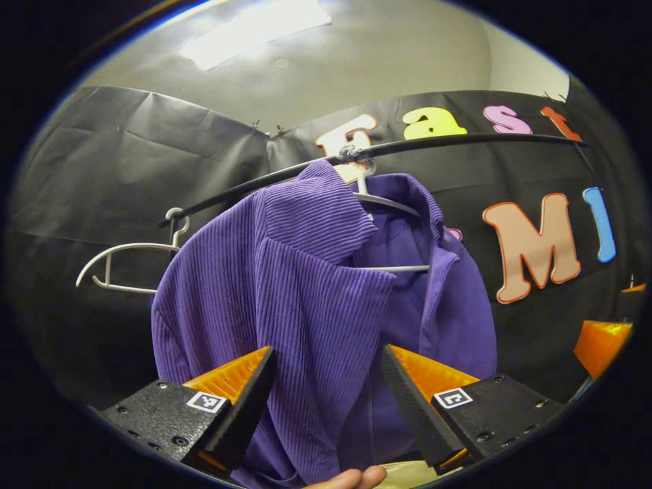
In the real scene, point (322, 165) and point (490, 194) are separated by 50.7 centimetres, point to point.
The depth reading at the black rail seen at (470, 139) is 20.8 centimetres.
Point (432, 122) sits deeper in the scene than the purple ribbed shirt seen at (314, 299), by 43.1 centimetres.
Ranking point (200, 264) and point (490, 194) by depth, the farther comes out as point (490, 194).
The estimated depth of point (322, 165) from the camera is 19.2 centimetres.
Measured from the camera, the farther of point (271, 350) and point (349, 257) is point (349, 257).
